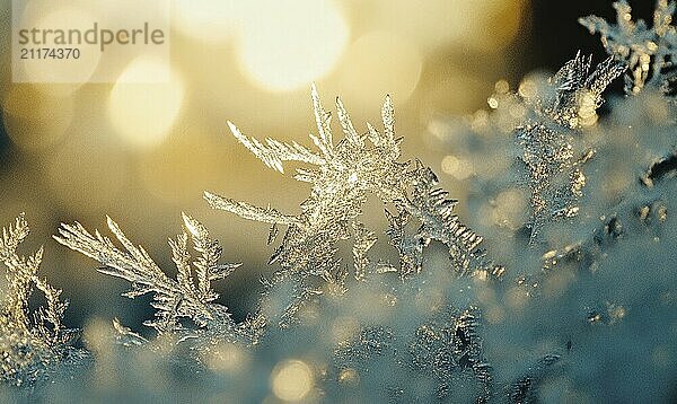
Input: What's the actual width across the snowflake at x=348, y=202? Measure in cm.
Output: 1.0 cm.
Input: Find the depth of the snowflake at x=348, y=202. Measure in cm.
Output: 4.9 cm.
